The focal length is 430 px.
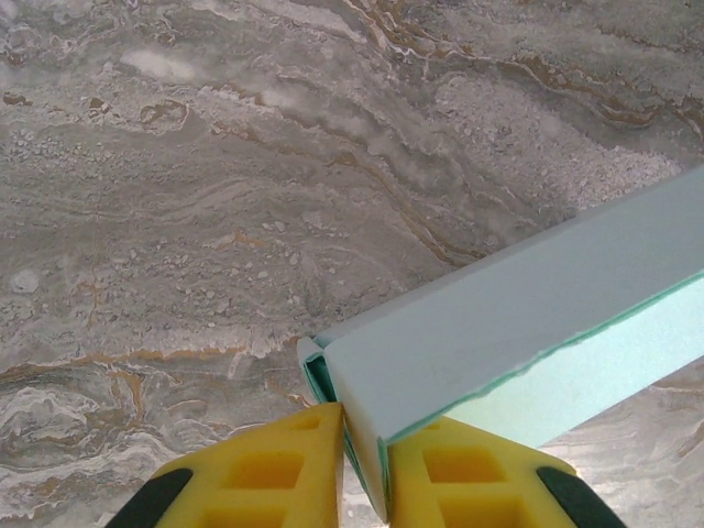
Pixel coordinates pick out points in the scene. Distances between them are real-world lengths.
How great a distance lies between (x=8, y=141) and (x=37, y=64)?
3.9cm

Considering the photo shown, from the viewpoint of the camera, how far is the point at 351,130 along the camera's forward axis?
0.213m

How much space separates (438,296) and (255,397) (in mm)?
124

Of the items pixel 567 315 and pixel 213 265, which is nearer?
pixel 567 315

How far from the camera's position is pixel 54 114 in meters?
0.193

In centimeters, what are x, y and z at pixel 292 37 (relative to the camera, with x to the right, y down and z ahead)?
(-3.3, -11.4, 21.5)

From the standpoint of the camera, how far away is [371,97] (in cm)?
21.7

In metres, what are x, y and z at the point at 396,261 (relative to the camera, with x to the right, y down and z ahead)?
(0.019, -0.002, 0.207)

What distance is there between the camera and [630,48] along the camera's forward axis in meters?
0.244

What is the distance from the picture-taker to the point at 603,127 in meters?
0.235

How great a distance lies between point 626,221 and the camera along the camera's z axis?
10.1 centimetres

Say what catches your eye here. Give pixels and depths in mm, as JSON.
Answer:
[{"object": "paper box", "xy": [517, 319], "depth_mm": 83}]

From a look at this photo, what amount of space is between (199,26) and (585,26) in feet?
0.689

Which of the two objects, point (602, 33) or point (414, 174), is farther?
point (602, 33)

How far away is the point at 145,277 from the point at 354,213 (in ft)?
0.324

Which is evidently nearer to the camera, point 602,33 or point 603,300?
point 603,300

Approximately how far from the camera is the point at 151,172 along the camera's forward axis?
196 millimetres

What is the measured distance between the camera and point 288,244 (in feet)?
0.659
